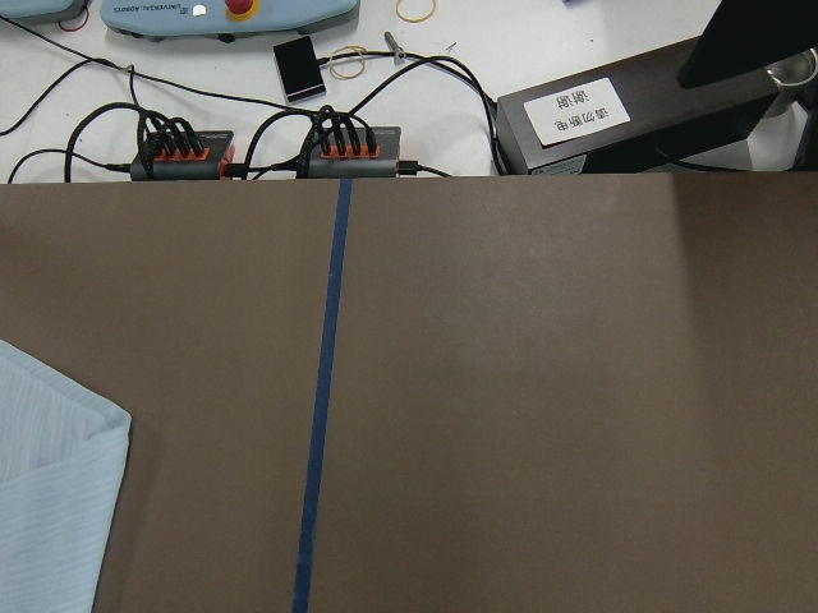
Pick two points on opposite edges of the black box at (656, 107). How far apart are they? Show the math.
Physical span ≈ 23.4 cm
Endpoints: (503, 154), (767, 74)
Span in the image = √((767 − 503)² + (154 − 74)²) = 276 px
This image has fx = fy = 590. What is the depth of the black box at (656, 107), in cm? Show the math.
Depth = focal length × physical span / span in the image = 590 × 23.4 / 276 = 50.0 cm
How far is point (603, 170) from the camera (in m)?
0.537
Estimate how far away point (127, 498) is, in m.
0.410
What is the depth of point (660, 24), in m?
0.623
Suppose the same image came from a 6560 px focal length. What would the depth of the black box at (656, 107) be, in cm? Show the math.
Depth = focal length × physical span / span in the image = 6560 × 23.4 / 276 = 556.2 cm
